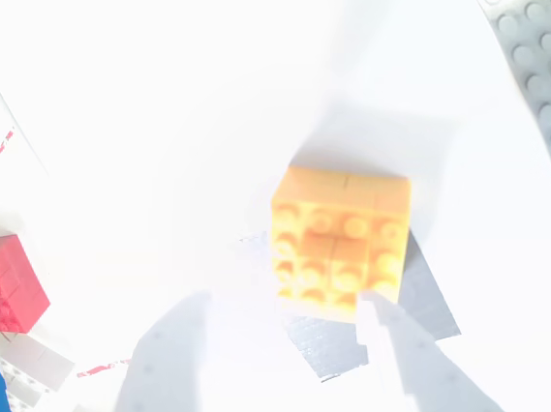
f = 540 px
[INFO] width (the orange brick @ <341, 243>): 3.2 cm
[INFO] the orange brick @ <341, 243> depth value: 12.3 cm
